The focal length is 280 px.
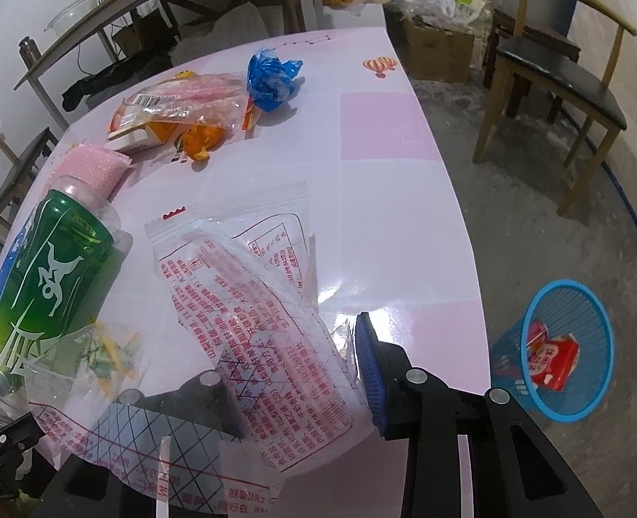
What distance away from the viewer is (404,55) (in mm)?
1060

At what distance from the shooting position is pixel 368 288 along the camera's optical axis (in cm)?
13.7

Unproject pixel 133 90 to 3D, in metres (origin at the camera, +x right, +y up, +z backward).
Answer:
(-0.352, 0.319, -0.375)

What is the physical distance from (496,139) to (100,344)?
1.15m

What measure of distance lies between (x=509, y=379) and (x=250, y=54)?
26.40 inches

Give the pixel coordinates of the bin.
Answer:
[555,354]

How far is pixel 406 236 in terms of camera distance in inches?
5.82

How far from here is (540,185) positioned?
0.70 meters

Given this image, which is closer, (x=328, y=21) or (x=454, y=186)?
(x=454, y=186)

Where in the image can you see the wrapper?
[258,322]

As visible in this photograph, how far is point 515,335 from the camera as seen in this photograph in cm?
40.3

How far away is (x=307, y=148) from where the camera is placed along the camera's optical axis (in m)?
0.19

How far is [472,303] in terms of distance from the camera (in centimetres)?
12.5

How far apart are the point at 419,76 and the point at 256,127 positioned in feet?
4.01

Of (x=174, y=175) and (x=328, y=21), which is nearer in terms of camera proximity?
(x=174, y=175)

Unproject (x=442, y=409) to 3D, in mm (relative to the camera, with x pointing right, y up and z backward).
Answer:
(33, -40, -62)

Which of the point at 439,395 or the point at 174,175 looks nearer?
the point at 439,395

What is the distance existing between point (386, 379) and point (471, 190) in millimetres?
808

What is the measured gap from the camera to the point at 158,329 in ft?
0.46
